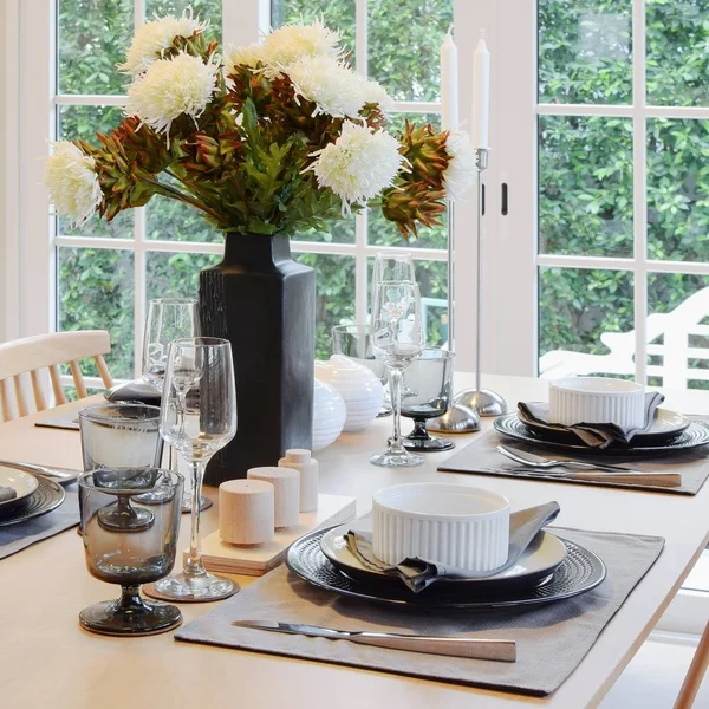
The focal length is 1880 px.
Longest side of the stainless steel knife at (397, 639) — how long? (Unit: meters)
0.23 m
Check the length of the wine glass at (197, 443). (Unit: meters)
0.24 m
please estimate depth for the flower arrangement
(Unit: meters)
2.01 m
